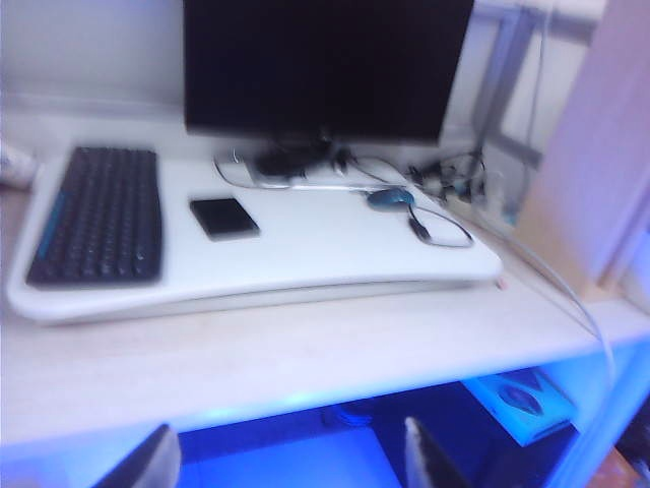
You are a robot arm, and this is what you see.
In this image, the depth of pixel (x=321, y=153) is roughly 1.02 meters.
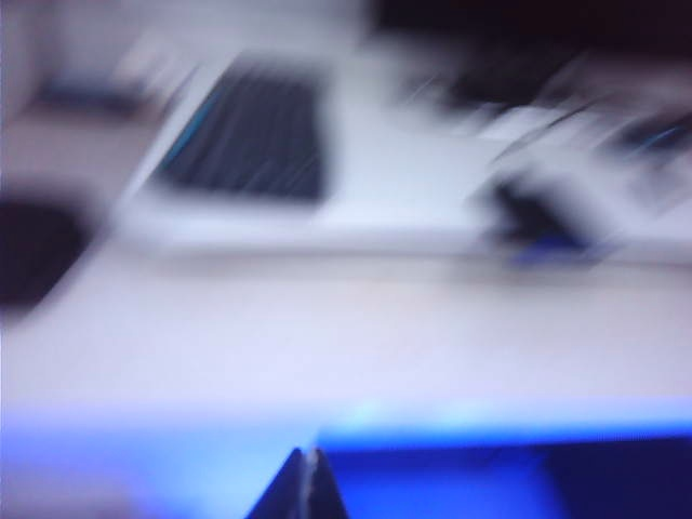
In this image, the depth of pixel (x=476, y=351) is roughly 0.39 meters.
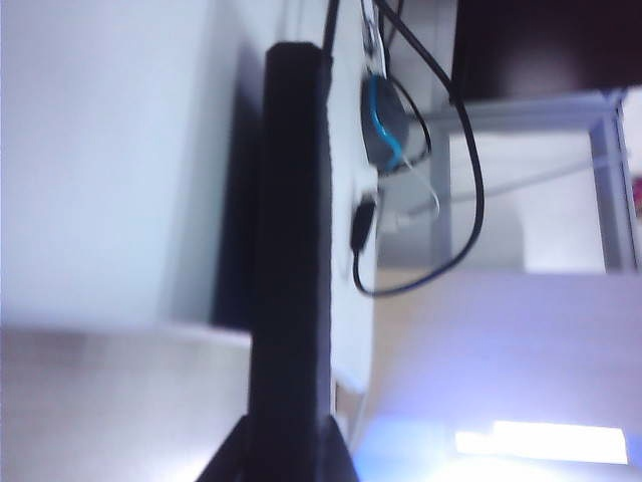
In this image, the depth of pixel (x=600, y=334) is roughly 0.56 meters.
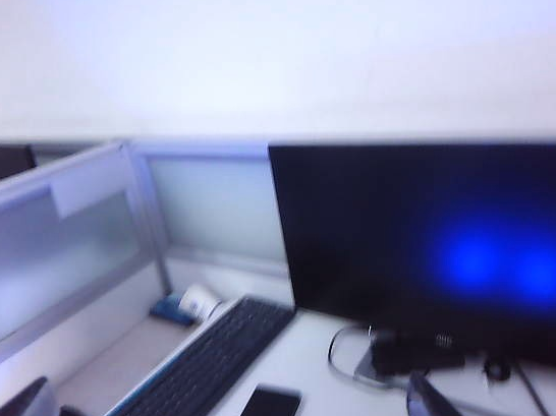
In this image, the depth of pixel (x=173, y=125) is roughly 1.05 meters.
